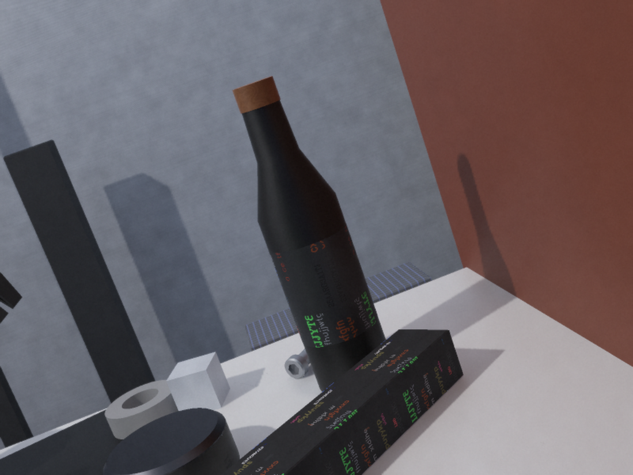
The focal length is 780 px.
Comparing pixel 352,207 and the bottle at 308,241, the smaller distance from the camera belongs to the bottle at 308,241.
The actual distance between the bottle at 308,241 and the block at 198,383 is close to 16.2cm.
The scene depth at the block at 198,383 is 62.1cm.
The range from the camera to pixel 487,146 is 57.4cm.
